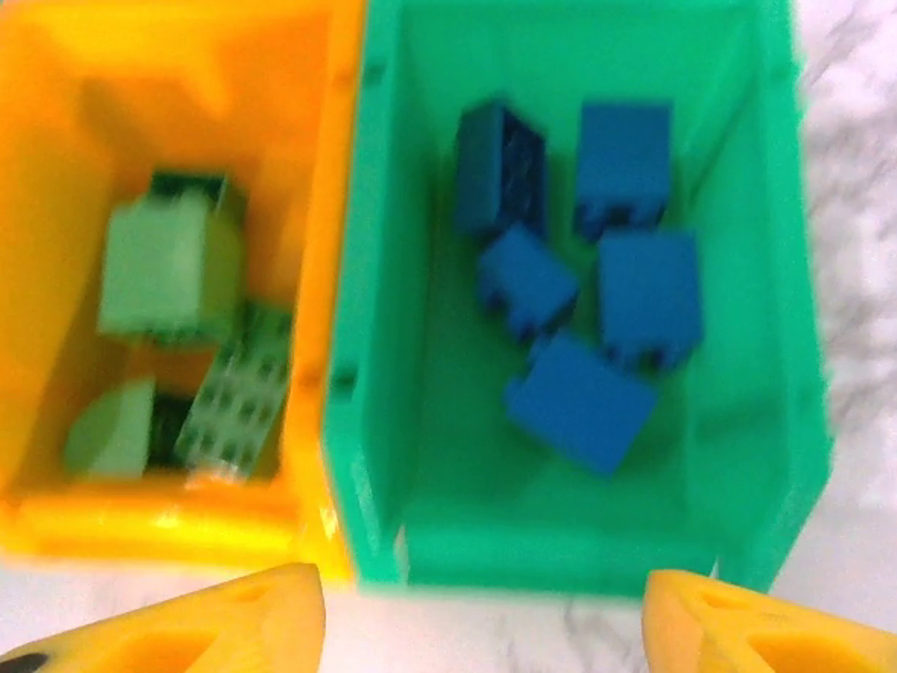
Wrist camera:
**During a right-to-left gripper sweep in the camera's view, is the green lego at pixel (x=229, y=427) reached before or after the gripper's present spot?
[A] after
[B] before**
A

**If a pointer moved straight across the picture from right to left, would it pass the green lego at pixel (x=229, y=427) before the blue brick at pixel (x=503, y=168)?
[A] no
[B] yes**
A

